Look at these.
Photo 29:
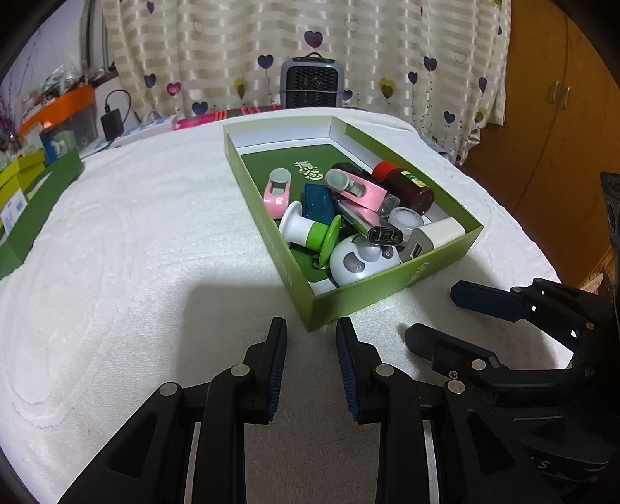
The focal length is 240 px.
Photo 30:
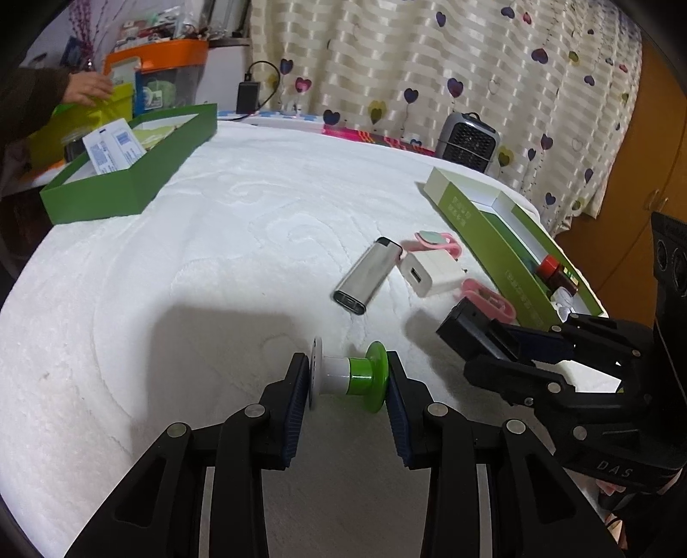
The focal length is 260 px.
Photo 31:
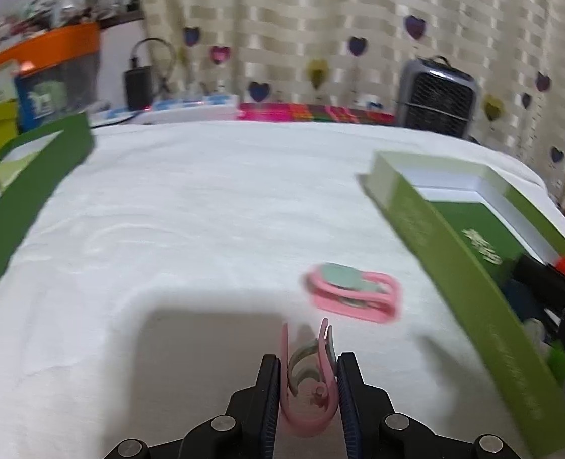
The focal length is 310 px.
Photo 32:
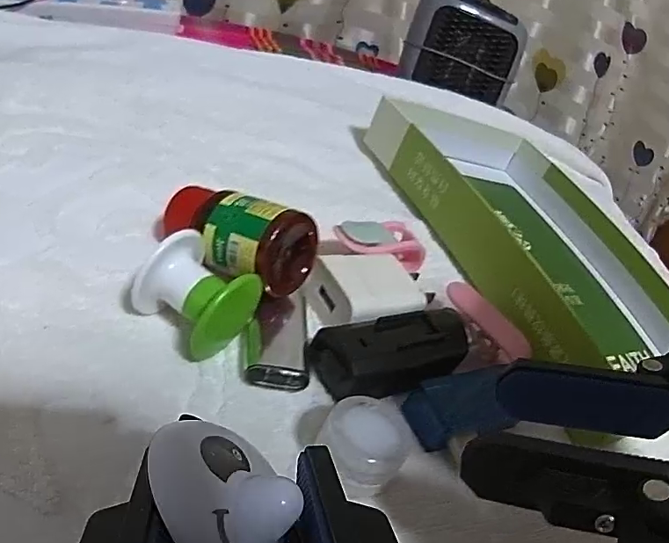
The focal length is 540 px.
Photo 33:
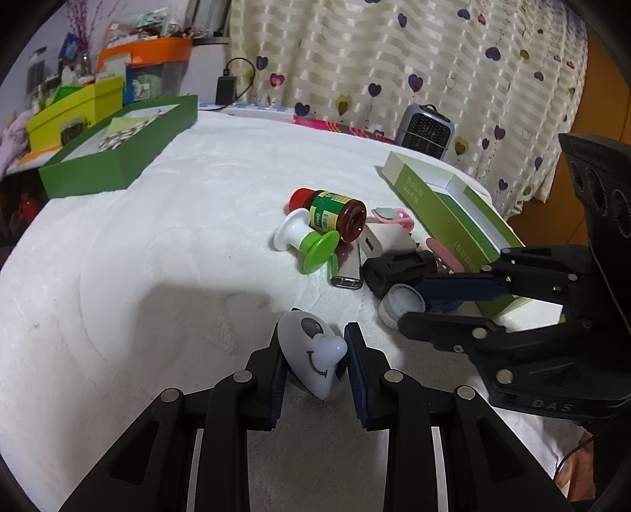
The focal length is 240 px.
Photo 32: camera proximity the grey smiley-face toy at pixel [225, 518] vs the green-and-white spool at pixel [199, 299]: The grey smiley-face toy.
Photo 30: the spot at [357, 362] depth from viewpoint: 10.6 cm.
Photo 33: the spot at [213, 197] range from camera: 19.0 cm.
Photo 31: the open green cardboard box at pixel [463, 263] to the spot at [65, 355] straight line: 22.3 cm.
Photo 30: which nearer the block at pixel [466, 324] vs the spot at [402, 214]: The block at pixel [466, 324].
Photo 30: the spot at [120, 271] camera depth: 13.1 cm.
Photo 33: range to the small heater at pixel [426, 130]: 41.0 cm.
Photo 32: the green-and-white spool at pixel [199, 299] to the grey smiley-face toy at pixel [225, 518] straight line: 8.9 cm.
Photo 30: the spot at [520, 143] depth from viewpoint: 62.1 cm.
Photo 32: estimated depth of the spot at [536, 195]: 40.1 cm.
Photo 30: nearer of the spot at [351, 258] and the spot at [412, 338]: The spot at [412, 338].
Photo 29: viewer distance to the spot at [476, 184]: 26.8 cm.
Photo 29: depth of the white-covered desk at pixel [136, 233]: 16.6 cm.
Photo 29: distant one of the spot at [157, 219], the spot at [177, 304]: The spot at [157, 219].
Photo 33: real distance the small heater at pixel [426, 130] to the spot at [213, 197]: 45.0 cm.
